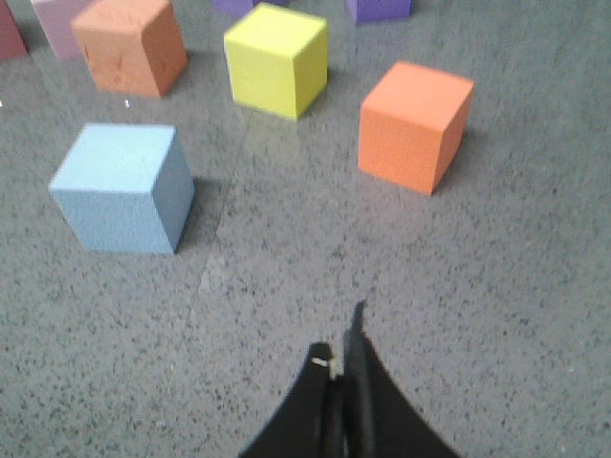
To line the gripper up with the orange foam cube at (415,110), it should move 50 mm right and 31 mm up.
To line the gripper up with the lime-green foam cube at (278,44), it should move 46 mm left and 71 mm up.
